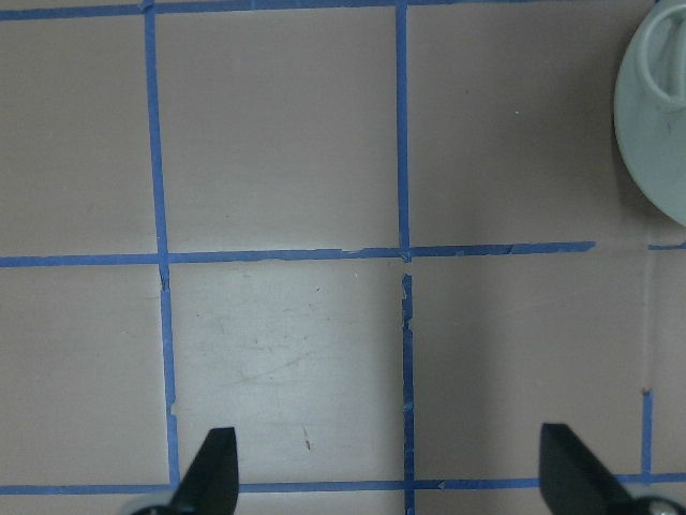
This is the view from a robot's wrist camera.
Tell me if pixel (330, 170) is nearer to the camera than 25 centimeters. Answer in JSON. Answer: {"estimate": false}
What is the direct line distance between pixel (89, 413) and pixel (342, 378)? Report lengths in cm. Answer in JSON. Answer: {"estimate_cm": 26.2}
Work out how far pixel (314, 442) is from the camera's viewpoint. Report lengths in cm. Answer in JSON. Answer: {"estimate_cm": 50.4}
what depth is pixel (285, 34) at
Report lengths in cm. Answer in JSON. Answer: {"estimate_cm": 47.1}
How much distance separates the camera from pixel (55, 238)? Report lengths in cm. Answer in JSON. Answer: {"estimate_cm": 49.1}
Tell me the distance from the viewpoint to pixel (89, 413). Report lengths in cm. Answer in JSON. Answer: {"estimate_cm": 50.6}
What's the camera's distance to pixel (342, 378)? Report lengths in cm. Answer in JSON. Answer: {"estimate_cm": 49.8}
